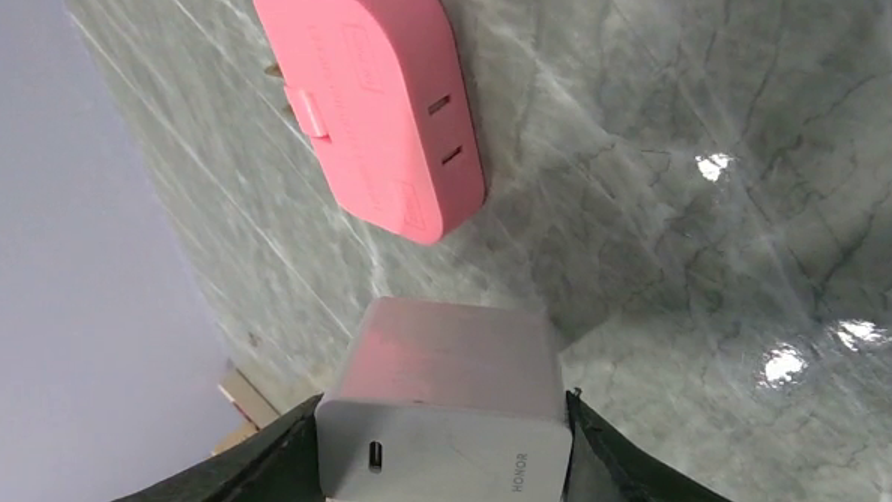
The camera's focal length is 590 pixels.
Prompt: If the picture were mirrored top-to-bottom, would the white charger plug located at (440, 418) then sit nearer the bottom edge than the pink adapter block located at (362, 44)?
(A) no
(B) yes
Response: (A)

Prompt: Viewed upside down, would the pink adapter block located at (362, 44) look higher in the photo than the white charger plug?
(A) no
(B) yes
Response: (A)

